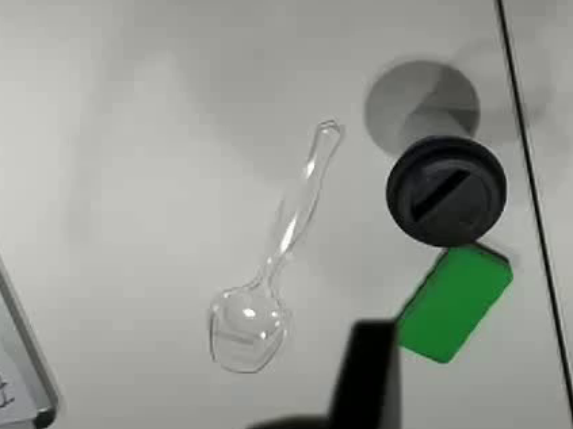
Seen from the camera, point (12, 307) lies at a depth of 31.2 in.
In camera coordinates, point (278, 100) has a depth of 28.0 in.
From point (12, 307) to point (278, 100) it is 10.2 in.
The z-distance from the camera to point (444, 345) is 30.8 in.
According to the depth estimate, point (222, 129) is 28.5 in from the camera.
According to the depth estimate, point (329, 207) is 29.6 in from the camera.
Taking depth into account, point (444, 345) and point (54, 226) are 12.0 in apart.
